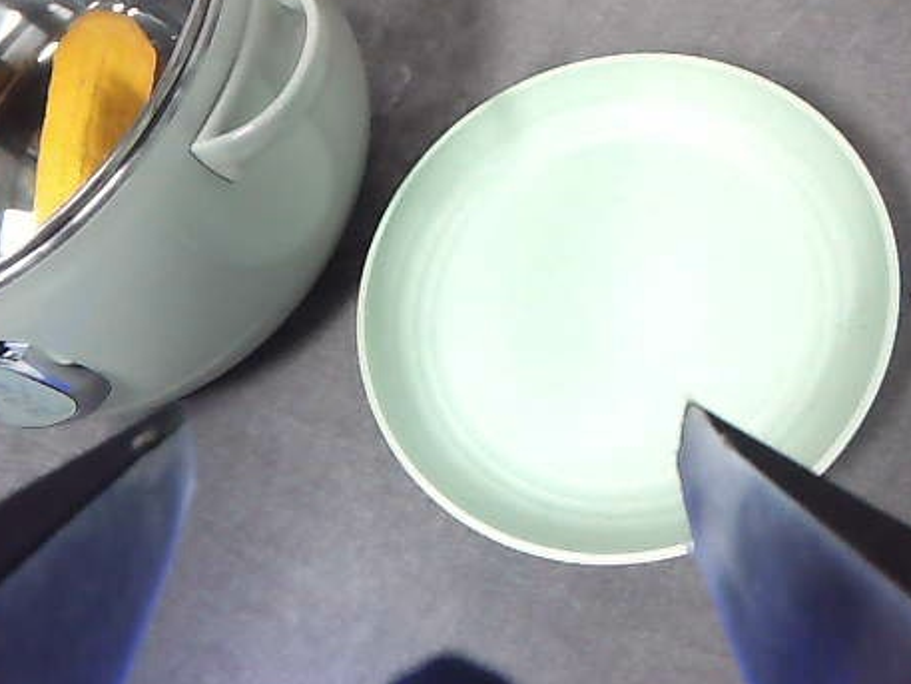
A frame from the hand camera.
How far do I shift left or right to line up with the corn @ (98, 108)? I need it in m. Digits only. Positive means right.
-0.147
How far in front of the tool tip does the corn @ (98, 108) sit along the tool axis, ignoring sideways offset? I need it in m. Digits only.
0.274
